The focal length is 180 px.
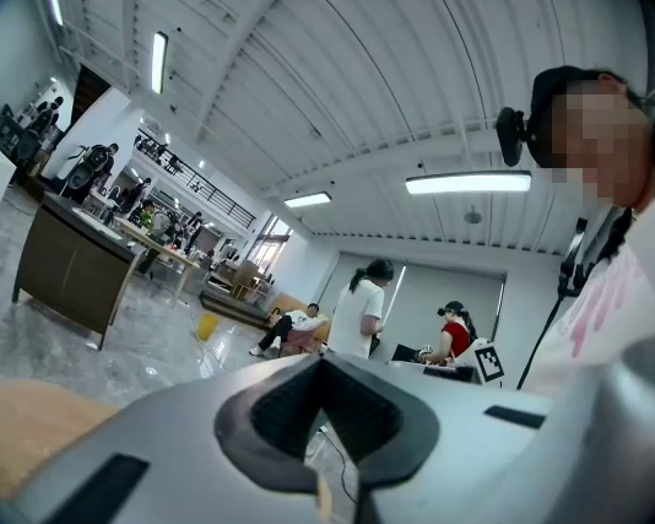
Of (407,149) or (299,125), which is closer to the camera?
(407,149)

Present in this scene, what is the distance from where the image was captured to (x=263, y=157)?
9.688 feet

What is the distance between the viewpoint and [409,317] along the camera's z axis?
286.7cm

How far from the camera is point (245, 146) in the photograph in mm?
2798

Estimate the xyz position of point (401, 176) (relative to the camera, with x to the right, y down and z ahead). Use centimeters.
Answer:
(93.5, -107.8, 213.1)

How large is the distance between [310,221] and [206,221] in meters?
2.63

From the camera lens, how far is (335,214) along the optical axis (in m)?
3.74

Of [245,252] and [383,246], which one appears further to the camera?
[245,252]

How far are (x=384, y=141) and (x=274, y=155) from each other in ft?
6.14

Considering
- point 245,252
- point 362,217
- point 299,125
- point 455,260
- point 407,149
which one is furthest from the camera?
point 245,252

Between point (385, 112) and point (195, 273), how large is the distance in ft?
14.16

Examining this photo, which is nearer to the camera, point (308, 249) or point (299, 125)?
point (299, 125)

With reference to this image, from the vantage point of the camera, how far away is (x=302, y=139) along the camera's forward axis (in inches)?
90.02

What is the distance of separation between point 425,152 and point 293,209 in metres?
3.26

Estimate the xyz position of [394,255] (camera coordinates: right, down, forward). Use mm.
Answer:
(1286, -120, 3457)

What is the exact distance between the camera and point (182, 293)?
289.1cm

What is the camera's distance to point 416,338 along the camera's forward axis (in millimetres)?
2597

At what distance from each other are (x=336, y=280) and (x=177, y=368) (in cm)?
341.8

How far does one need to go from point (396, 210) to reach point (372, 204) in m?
0.41

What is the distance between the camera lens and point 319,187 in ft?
10.21

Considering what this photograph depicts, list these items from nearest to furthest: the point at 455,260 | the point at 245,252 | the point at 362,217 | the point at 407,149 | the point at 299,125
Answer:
the point at 407,149, the point at 299,125, the point at 455,260, the point at 362,217, the point at 245,252

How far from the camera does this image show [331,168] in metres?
2.52

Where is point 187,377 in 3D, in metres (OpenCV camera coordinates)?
(-1.108, 0.918, 1.093)
